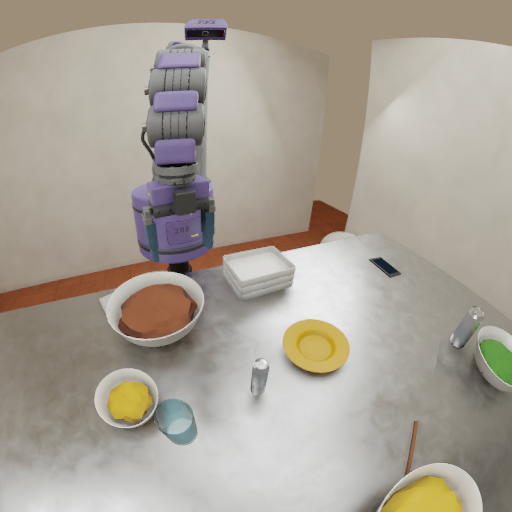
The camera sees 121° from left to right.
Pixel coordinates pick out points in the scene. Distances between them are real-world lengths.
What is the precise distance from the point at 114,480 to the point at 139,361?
1.098ft

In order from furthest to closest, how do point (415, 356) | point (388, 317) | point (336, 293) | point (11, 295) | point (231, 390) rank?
point (11, 295) > point (336, 293) > point (388, 317) > point (415, 356) > point (231, 390)

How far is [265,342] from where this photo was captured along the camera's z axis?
673 millimetres

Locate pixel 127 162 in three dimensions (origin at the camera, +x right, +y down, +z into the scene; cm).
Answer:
(-123.2, -89.7, 198.9)

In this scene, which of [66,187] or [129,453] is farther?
[66,187]

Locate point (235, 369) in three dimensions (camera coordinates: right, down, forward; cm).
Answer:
(-5.4, 29.6, 58.6)

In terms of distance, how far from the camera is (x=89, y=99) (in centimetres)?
149.9

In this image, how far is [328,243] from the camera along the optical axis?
1.25 metres

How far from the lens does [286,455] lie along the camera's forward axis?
390 millimetres

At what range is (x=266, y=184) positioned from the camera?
112.26 inches

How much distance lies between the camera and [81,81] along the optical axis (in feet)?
4.48

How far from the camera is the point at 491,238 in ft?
3.84

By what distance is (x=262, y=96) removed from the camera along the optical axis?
2255mm

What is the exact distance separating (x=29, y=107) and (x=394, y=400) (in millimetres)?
3049

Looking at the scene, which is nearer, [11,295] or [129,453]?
[129,453]

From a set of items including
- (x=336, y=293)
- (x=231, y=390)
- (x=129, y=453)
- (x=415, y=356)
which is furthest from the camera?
(x=336, y=293)

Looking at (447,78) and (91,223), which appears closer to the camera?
(447,78)

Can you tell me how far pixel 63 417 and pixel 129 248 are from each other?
229.5 centimetres

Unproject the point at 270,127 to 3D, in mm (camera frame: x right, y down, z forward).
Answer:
(165, -1458, 2493)

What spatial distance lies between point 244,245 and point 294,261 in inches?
79.15

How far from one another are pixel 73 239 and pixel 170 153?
248.5 cm

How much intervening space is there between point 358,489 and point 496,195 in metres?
1.90

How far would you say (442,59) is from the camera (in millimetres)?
1044
